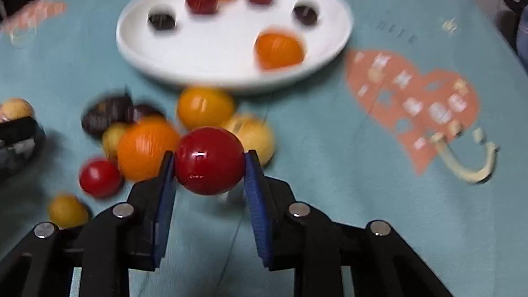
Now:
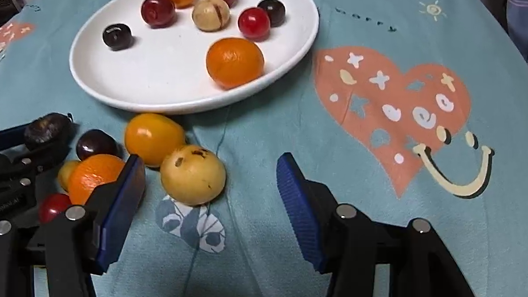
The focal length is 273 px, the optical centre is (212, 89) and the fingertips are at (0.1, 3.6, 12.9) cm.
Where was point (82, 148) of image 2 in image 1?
[133, 116]
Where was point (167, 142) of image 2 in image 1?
[220, 113]
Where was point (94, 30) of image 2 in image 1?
[139, 10]
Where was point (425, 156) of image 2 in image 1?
[440, 145]
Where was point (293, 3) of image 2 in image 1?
[328, 7]
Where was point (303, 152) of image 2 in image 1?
[338, 133]
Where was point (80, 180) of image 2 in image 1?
[133, 145]
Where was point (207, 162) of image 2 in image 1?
[264, 130]
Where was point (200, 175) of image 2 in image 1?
[257, 141]
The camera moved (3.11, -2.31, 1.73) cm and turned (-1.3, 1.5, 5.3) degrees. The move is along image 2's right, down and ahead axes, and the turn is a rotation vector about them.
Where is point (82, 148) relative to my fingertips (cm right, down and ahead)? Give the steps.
Match in image 1: (133, 116)
Lens distortion: too large to triangulate
Depth ≈ 17.8 cm
Right of the camera ≈ -9.4 cm
Down from the camera ≈ 4.2 cm
Offset = (right, down, depth) − fingertips = (-9.4, 4.2, 17.8) − (0.1, 3.6, 12.9) = (-9.5, 0.6, 4.9) cm
Would closing now pinch that exact spot? no
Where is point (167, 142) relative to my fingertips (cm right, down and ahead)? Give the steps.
Match in image 1: (220, 113)
Lens distortion: small
Corrected for the turn = (220, 113) rotated by (1.3, -1.5, -5.3) degrees = (215, 106)
Parallax in x = 215 − 167 = 48 px
Pixels from centre = 215 − 212 = 3 px
Depth = (focal length × move right − pixels from centre × move ahead) ÷ parallax = (273 × 3.11 − 3 × 1.73) ÷ 48 = (849.03 − 5.19) ÷ 48 = 843.84 ÷ 48 = 17.6 cm
Right of the camera = (x − centre x) × depth ÷ focal length = (167 − 212) × 17.6 ÷ 273 = -2.9 cm
Down from the camera = (y − centre y) × depth ÷ focal length = (142 − 89) × 17.6 ÷ 273 = 3.4 cm
Offset = (right, down, depth) − fingertips = (-2.9, 3.4, 17.6) − (0.1, 3.6, 12.9) = (-3.0, -0.2, 4.7) cm
Would closing now pinch that exact spot? no
